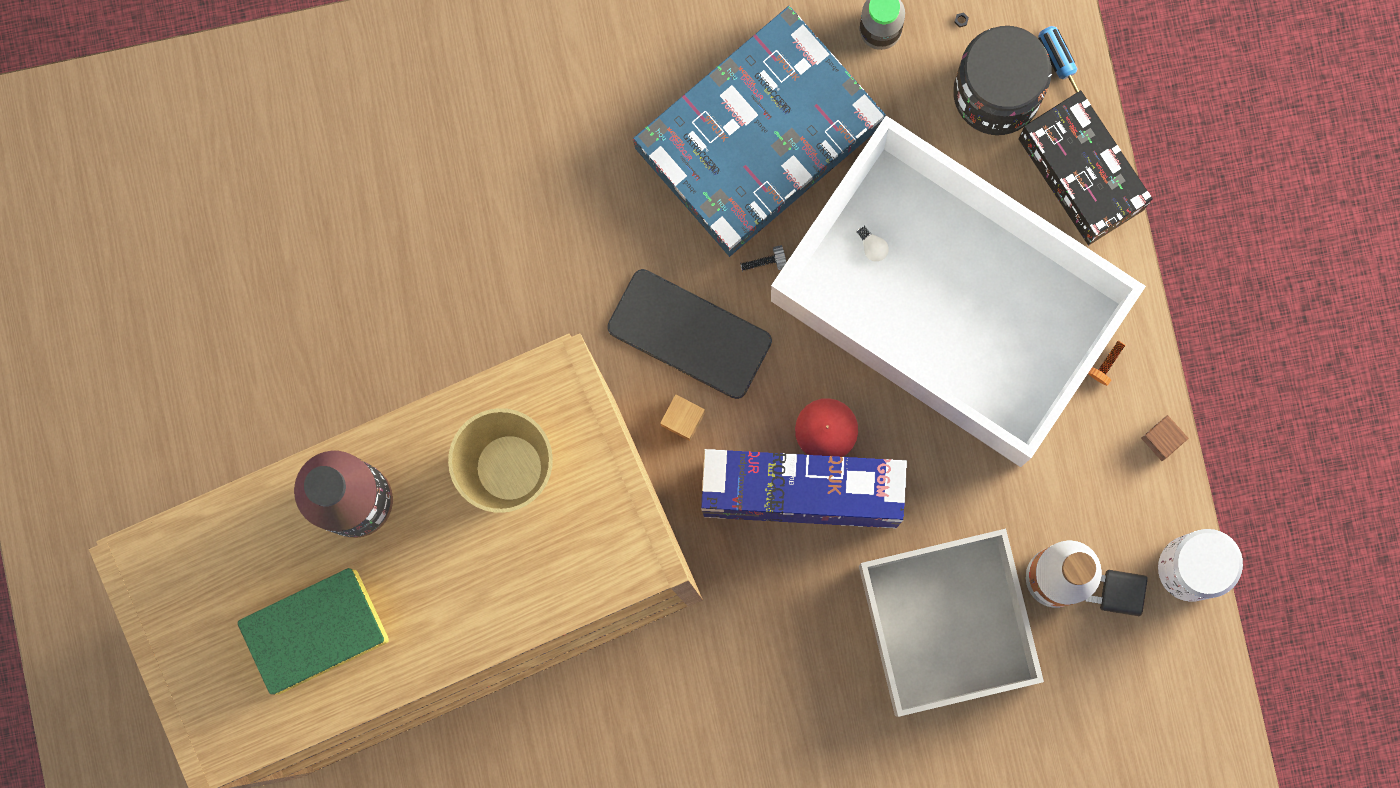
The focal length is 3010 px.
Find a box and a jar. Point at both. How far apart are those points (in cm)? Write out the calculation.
Box: pixel (803, 488), depth: about 285.6 cm
Jar: pixel (1002, 80), depth: about 291.7 cm
Offset across the image: about 43.9 cm
Depth offset = 291.7 - 285.6 = 6.1 cm
Distance = sqrt(offset across the image^2 + depth offset^2) = sqrt(43.9^2 + 6.1^2) = 44.3 cm
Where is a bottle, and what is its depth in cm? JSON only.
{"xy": [882, 23], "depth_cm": 296.2}
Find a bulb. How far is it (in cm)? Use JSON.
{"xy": [873, 245], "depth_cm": 300.6}
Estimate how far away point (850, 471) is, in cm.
285.7
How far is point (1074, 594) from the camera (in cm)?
283.5
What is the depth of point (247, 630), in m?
2.403
